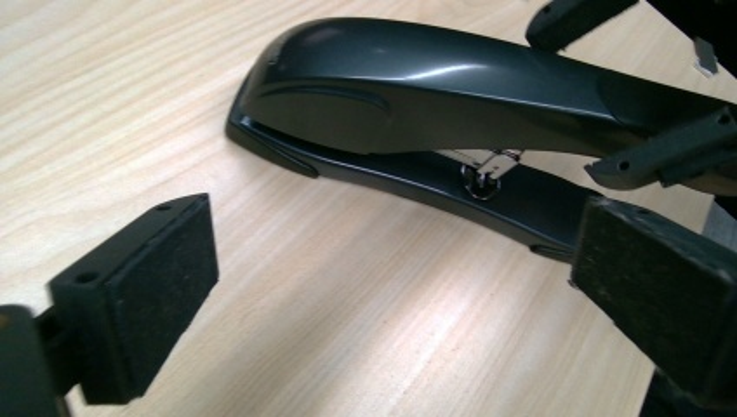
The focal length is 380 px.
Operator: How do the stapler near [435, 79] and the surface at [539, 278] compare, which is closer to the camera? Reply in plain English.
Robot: Of the two, the stapler near [435, 79] and the surface at [539, 278], the one nearest the camera is the stapler near [435, 79].
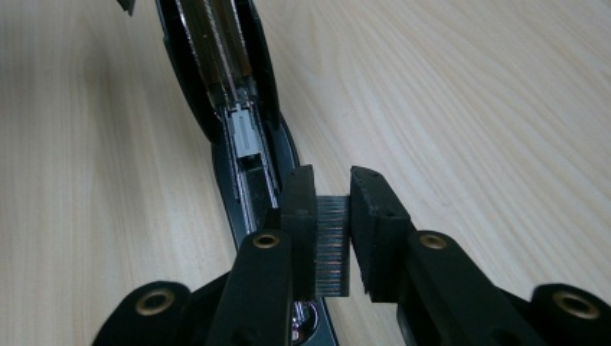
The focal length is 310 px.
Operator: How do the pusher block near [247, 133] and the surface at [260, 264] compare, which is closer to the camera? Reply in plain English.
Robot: Of the two, the pusher block near [247, 133] and the surface at [260, 264], the one nearest the camera is the surface at [260, 264].
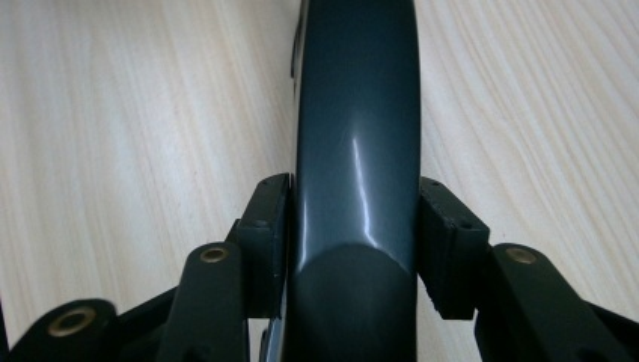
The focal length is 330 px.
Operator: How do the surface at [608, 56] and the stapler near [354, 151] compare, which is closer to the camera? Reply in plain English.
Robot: Of the two, the surface at [608, 56] and the stapler near [354, 151], the one nearest the camera is the stapler near [354, 151].
